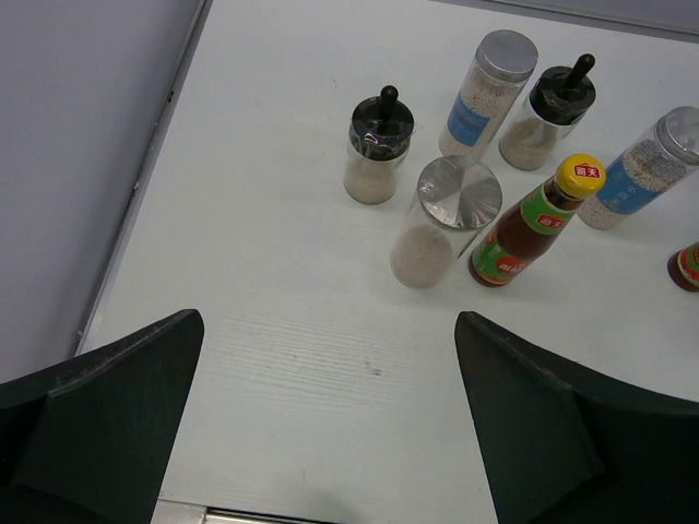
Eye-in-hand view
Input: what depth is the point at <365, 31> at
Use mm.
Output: about 599 mm
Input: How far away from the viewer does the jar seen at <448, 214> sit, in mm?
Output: about 325 mm
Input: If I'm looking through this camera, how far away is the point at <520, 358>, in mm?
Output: about 98 mm
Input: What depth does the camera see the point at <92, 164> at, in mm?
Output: about 462 mm
